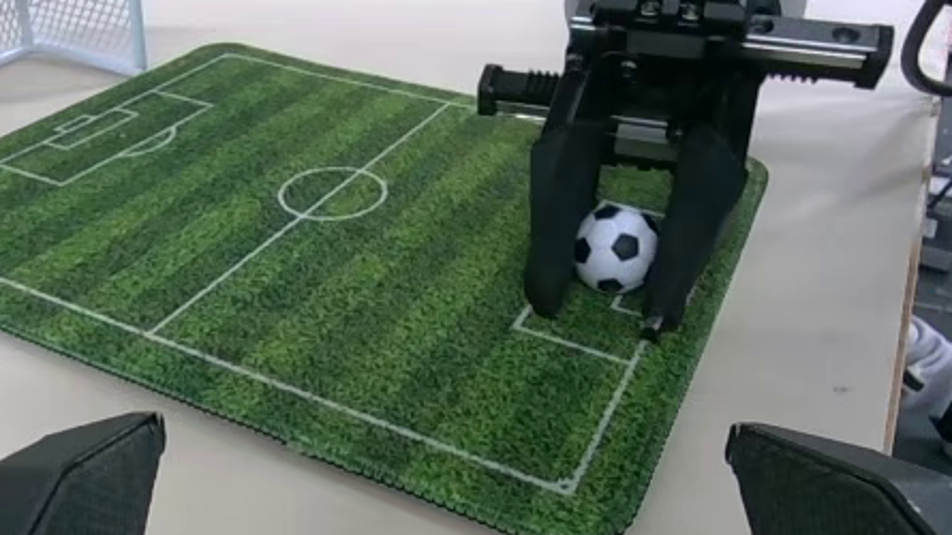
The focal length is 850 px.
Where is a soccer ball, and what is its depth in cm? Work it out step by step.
Pixel: (617, 240)
Endpoints: (602, 292), (627, 208)
Apparent size = √((627 - 602)² + (292 - 208)²) = 88 px
Physical size ≈ 2.2 cm
Distance = focal length · physical size / apparent size = 850 · 2.2 / 88 = 21.3 cm
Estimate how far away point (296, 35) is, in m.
0.39
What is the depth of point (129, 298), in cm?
21.5
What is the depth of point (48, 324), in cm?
20.7
